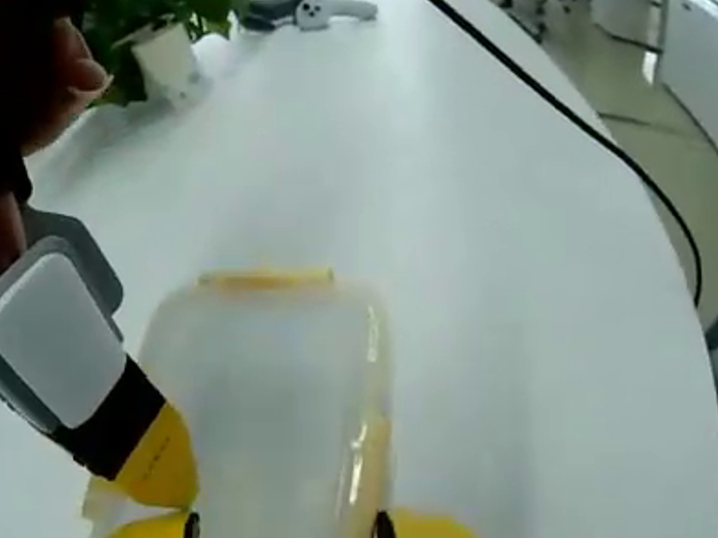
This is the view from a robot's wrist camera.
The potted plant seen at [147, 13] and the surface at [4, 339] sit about 52.3 centimeters from each other.
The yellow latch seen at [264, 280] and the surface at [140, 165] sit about 26.7 centimeters from each other.
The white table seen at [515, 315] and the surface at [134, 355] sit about 25.2 centimeters from each other.
